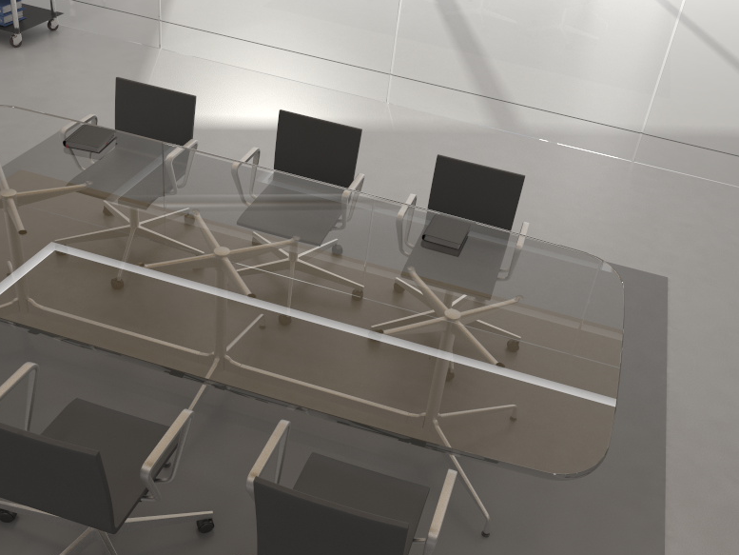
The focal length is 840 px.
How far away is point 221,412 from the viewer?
3.52 m

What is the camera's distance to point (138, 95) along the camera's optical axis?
4213 millimetres

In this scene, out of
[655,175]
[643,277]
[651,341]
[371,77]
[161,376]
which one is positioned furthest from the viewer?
[371,77]

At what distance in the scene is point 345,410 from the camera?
2.57 metres

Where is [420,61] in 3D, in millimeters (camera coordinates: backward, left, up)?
(-6149, -376, 1576)

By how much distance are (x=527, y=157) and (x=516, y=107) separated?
0.45 meters

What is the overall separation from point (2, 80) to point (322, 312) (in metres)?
4.06

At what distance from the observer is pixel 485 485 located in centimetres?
333

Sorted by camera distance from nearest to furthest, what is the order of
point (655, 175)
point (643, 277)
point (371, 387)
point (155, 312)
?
point (371, 387)
point (155, 312)
point (643, 277)
point (655, 175)

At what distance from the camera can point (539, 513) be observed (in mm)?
3245

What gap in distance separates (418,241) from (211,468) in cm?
120

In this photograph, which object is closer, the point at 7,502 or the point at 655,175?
the point at 7,502

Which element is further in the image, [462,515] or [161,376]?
[161,376]

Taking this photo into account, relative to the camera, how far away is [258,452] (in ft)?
11.0

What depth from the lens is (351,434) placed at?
11.4ft

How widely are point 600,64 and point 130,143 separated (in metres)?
3.41

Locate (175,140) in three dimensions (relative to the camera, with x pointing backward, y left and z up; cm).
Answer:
(-425, 96, 68)

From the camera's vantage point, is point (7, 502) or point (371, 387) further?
point (7, 502)

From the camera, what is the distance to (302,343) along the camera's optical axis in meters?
2.81

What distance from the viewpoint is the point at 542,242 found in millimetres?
3527

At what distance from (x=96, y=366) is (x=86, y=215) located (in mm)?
721

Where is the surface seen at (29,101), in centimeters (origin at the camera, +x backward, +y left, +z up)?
(-570, 225, 116)

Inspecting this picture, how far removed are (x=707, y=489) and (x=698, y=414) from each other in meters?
0.47
